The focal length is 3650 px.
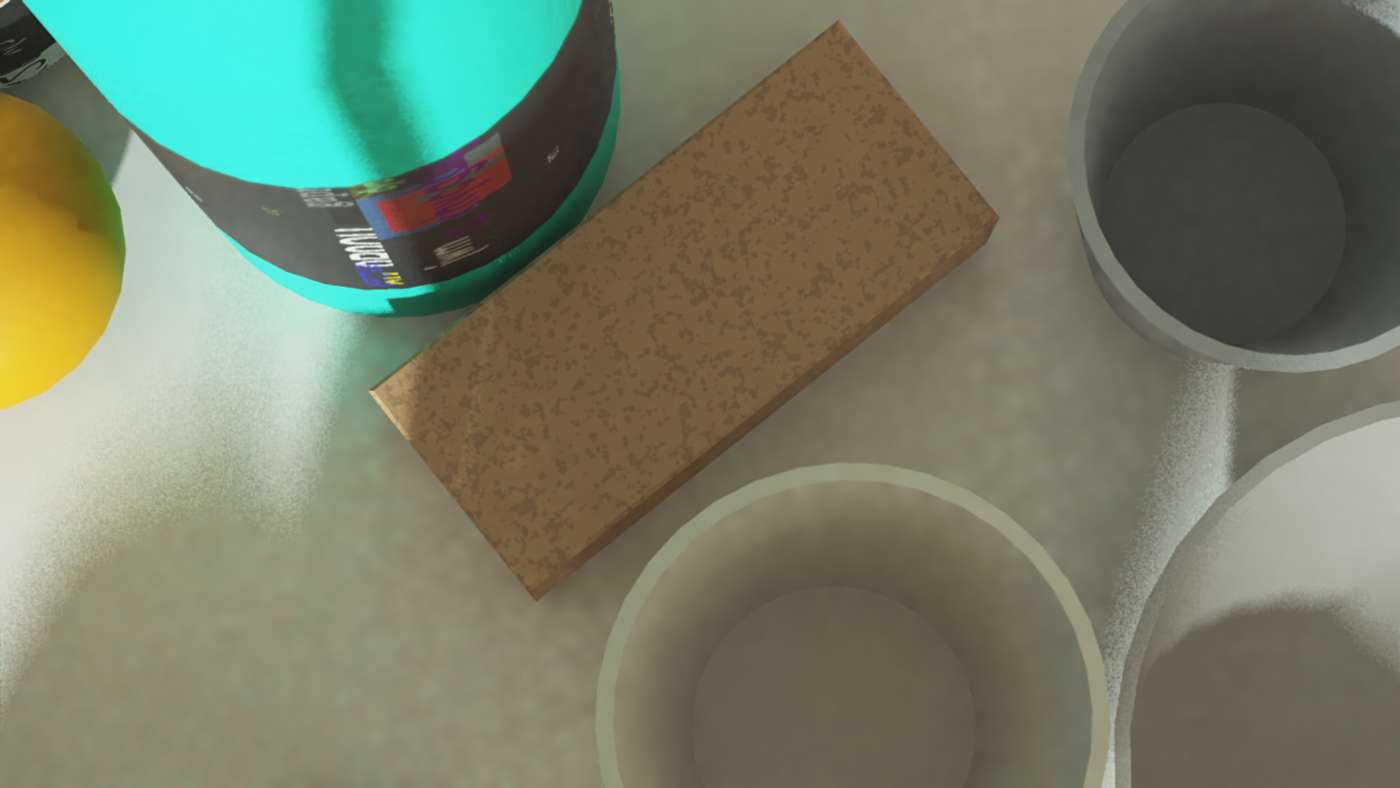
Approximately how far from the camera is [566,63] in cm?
58.1

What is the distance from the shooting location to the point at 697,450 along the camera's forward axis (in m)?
0.68

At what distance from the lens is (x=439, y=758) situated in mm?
708

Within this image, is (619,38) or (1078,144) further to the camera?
(619,38)

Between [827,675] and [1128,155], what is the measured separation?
11.8 centimetres

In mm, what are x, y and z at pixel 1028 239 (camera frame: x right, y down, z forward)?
(65, -30, 719)

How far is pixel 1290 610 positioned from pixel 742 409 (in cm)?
11.5

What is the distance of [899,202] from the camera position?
2.246ft

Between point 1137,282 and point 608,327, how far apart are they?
108mm

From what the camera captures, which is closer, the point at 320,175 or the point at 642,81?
the point at 320,175

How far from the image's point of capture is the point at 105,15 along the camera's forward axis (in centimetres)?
47.9

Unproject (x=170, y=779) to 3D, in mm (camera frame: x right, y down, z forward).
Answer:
(-103, 75, 707)

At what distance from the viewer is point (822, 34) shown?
2.259 feet

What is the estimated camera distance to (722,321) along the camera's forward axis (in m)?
0.68

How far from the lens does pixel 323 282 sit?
675 millimetres

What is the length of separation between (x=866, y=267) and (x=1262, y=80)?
88mm

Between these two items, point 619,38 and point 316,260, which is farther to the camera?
point 619,38
